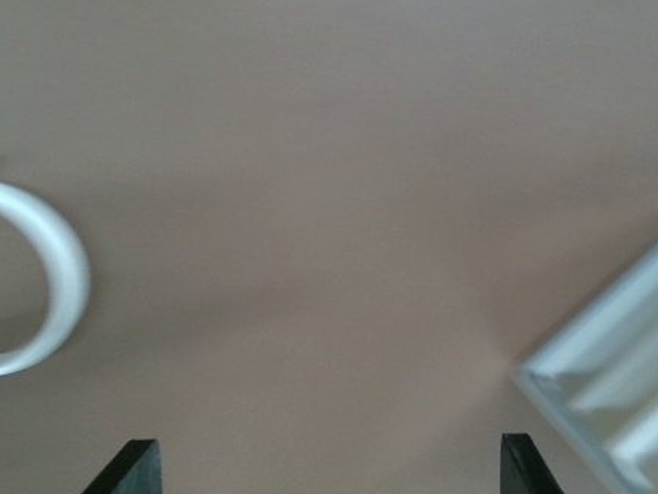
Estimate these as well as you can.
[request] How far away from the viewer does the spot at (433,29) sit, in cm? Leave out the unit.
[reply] 46
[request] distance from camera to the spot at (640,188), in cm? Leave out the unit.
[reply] 53
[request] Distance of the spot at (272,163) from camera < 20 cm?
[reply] no
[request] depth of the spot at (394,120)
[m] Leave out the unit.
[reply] 0.48
